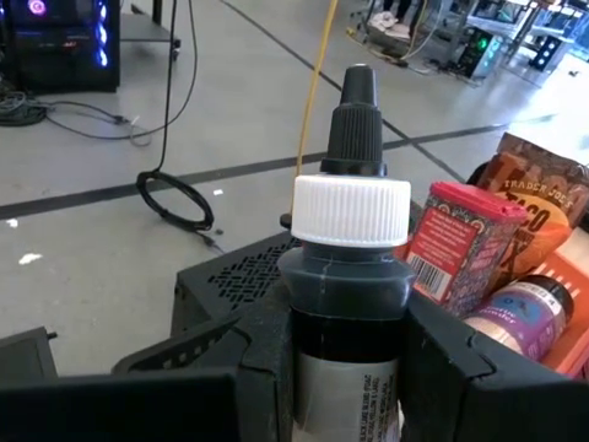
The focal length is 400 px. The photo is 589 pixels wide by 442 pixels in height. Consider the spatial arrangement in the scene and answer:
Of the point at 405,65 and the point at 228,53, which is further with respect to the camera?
the point at 405,65

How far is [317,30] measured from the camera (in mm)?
4150

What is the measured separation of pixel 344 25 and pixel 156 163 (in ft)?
12.01

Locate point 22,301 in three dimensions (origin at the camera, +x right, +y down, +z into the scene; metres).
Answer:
(-0.740, 0.219, 1.090)

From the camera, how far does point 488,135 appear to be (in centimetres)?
312.6

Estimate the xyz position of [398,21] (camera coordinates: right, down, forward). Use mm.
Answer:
(1133, -2174, 4297)

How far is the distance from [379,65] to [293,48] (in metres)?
0.90

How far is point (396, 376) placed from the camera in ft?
0.28

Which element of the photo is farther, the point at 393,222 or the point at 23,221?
the point at 23,221

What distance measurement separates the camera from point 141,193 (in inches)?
54.52

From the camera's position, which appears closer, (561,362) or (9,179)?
(561,362)

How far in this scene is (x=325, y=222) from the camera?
8.4 centimetres

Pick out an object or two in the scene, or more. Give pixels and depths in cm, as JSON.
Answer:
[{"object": "red carton", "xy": [457, 246], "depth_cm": 22.9}, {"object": "purple jar", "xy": [524, 316], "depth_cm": 24.0}, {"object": "brown bag", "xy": [538, 184], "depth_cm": 27.0}, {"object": "dark bottle", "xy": [341, 367], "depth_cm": 8.2}]

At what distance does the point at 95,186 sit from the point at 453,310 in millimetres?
1532

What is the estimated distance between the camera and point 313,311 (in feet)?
0.27

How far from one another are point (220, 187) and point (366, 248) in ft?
5.44

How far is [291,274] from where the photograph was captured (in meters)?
0.09

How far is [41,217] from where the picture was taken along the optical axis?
52.30 inches
